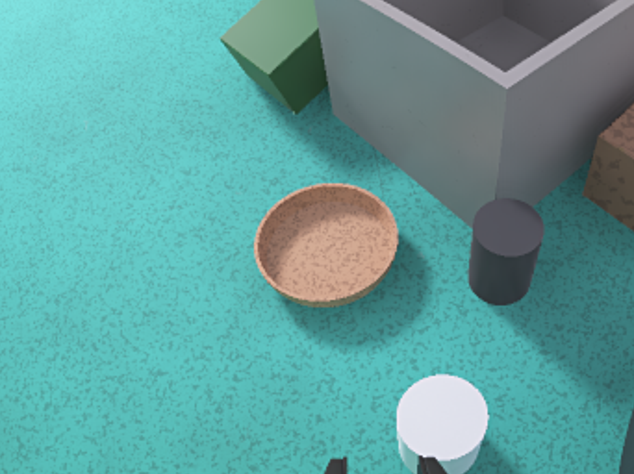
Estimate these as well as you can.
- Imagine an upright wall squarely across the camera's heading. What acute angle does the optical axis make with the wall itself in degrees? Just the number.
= 37
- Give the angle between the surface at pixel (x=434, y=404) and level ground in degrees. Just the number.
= 0
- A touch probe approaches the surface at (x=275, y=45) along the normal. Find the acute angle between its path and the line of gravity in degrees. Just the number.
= 17
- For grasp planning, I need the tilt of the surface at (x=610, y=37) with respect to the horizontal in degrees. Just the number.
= 90
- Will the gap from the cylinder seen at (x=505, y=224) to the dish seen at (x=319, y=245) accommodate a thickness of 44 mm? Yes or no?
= no
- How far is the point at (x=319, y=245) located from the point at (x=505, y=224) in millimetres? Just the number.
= 76
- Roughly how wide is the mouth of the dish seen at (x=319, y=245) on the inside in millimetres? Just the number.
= 52
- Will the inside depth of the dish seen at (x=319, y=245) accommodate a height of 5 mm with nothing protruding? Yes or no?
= yes
